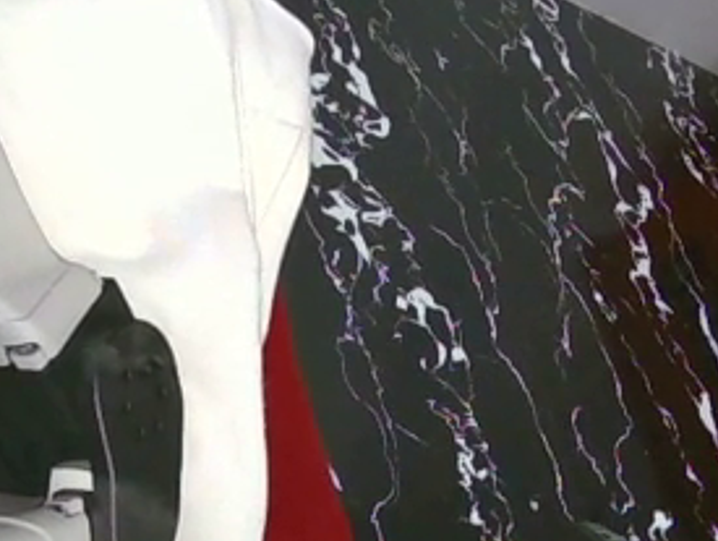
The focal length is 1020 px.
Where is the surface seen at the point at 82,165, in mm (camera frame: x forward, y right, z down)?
(231, -63, -23)

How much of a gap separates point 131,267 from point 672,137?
1.917 ft

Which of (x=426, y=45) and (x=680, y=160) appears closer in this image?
(x=426, y=45)

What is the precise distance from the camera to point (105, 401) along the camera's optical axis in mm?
202

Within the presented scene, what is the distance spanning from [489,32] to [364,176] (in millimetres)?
211

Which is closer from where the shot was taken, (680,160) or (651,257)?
(651,257)

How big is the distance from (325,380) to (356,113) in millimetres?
174

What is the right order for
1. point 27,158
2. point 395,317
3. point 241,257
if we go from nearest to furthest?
point 27,158, point 241,257, point 395,317

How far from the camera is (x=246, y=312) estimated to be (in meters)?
0.244

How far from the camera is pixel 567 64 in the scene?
706 mm

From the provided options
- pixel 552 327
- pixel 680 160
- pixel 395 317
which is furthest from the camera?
pixel 680 160

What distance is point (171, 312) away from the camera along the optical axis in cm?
22.5

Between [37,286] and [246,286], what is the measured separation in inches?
2.15

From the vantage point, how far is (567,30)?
0.741 meters

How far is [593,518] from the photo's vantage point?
0.444 metres

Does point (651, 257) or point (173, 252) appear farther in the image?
point (651, 257)

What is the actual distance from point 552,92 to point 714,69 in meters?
0.265

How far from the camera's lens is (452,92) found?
1.940ft

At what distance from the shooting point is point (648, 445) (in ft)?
1.644

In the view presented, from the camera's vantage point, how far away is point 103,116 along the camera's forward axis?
242mm

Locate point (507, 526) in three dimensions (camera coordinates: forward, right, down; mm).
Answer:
(408, 60, 104)

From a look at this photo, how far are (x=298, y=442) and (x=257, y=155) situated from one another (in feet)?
0.254

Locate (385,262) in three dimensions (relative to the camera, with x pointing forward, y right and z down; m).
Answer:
(0.464, 0.011, -0.003)
